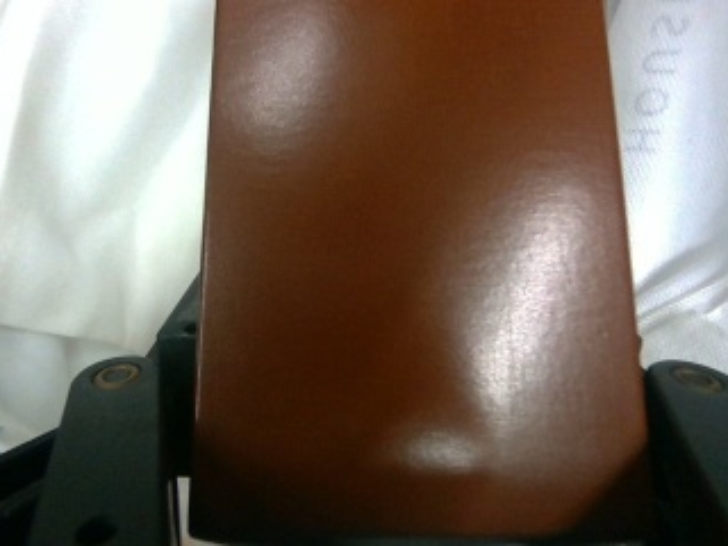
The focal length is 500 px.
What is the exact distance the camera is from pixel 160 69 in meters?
0.200

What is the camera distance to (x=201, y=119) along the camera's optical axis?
219 millimetres

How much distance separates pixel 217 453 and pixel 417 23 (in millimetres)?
73

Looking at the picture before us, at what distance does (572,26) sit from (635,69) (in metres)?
0.106

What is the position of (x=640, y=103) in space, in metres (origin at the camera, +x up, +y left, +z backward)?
(0.055, -0.089, -0.165)

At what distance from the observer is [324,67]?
7.8 centimetres

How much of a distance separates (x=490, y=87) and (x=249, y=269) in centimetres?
4.7

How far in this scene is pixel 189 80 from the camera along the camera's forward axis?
20.9 centimetres

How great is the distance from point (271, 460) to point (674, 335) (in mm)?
126

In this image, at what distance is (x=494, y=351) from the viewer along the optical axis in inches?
2.81

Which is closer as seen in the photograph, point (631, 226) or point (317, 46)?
point (317, 46)

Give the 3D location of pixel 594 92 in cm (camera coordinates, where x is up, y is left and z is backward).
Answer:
(2.8, -3.6, -7.9)

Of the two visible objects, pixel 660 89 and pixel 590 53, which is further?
pixel 660 89

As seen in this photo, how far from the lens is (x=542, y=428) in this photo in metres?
0.070

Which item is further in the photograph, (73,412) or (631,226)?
(631,226)

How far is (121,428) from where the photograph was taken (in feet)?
0.201

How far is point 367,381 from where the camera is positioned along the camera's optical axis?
0.230 ft

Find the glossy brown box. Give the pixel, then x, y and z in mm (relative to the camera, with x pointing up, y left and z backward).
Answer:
(415, 262), at (1, -7, -73)
